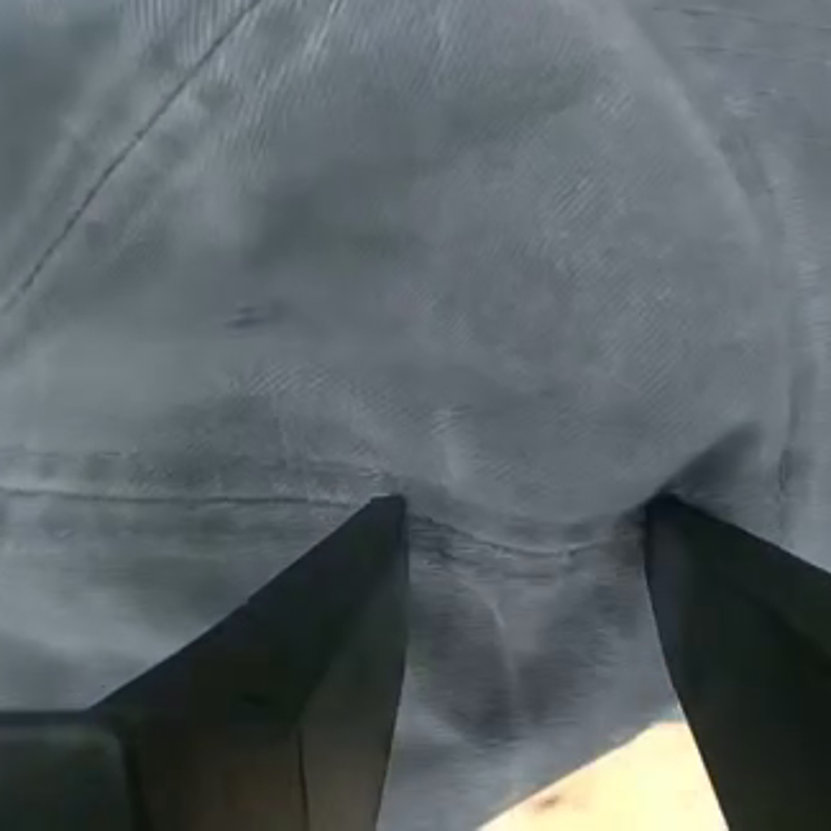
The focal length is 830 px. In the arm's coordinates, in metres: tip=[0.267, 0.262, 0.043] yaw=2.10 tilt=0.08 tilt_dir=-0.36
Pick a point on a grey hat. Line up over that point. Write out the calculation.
Grey hat: at (520, 216)
Going straight down, the gripper lands at: (515, 523)
Error right in the picture ≈ 0.000 m
Error up in the picture ≈ 0.040 m
Picture right, in the arm's axes = (cos(yaw), sin(yaw)) = (cos(2.10), sin(2.10)) = (-0.505, 0.863)
Picture up, in the arm's axes = (-sin(yaw), cos(yaw)) = (-0.863, -0.505)
Move = error right × picture right + error up × picture up = 0.000 × (-0.505, 0.863) + 0.040 × (-0.863, -0.505) = (-0.035, -0.020) m
Target = tip + move = (0.267, 0.262) + (-0.035, -0.020) = (0.232, 0.242) m
Distance to move = √((-0.035)² + (-0.020)²) = 0.040 m
Already lined up (within 0.02 m)? 0.040 ≥ 0.02, so no
